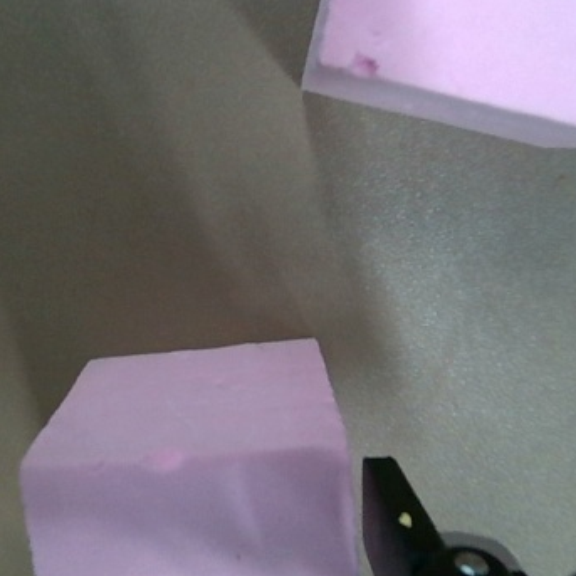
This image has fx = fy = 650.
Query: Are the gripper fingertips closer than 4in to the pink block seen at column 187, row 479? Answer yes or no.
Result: yes
